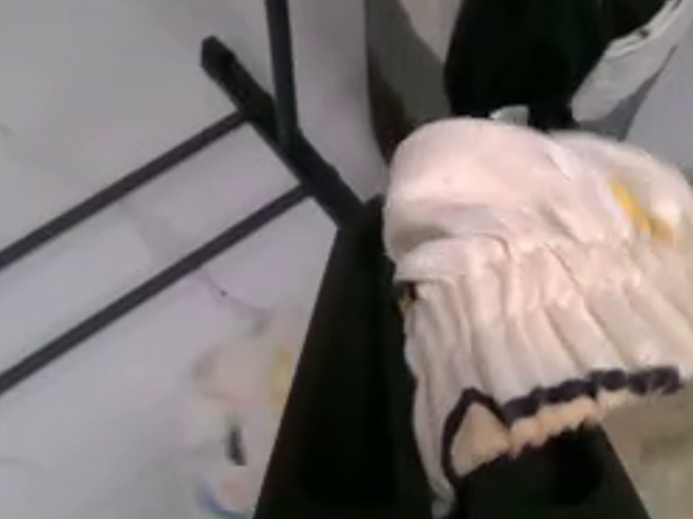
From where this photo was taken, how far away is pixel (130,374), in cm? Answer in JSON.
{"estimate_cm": 101.9}
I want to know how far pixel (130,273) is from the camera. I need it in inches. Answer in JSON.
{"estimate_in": 42.5}
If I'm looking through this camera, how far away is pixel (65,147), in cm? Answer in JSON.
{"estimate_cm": 116.6}
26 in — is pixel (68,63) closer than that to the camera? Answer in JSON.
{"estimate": false}
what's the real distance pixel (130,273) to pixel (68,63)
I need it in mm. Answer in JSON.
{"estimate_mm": 345}
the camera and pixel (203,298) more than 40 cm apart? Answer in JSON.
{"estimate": true}
